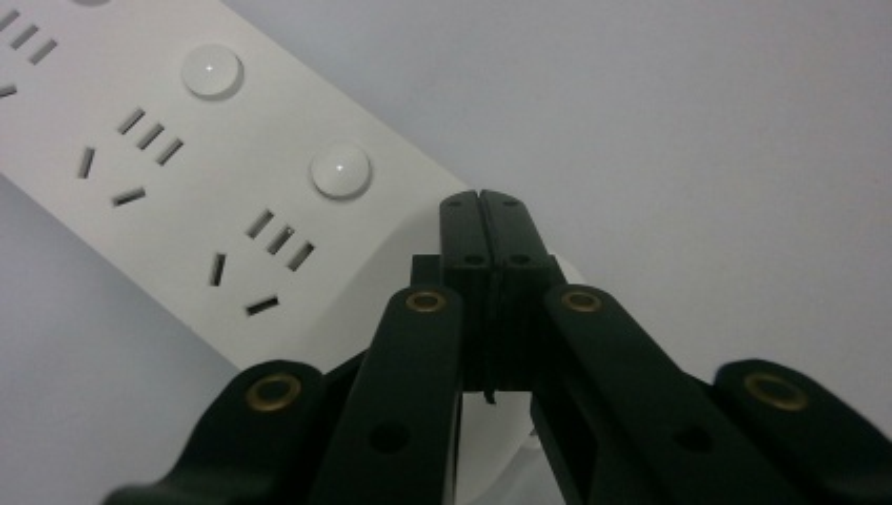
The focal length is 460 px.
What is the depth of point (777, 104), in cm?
15.9
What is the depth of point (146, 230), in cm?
10.9
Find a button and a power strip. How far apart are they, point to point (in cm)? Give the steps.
Button: at (211, 74), depth ≈ 11.6 cm
Power strip: at (249, 194), depth ≈ 11.2 cm
Offset in the image plane ≈ 3.3 cm
Depth offset = 11.6 − 11.2 = 0.4 cm
Total distance = √(offset in the image plane² + depth offset²) = √(3.3² + 0.4²) = 3.3 cm
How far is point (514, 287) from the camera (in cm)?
8.1
